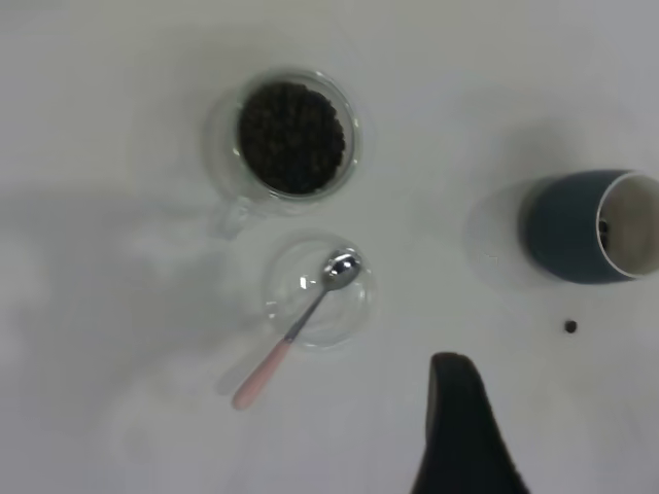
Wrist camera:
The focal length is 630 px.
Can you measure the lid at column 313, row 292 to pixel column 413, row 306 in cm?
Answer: 9
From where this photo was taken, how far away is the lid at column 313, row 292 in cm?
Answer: 50
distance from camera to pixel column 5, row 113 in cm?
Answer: 43
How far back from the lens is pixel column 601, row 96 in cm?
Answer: 58
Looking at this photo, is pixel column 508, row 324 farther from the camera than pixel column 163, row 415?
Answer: Yes
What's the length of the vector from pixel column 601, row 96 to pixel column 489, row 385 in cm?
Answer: 28
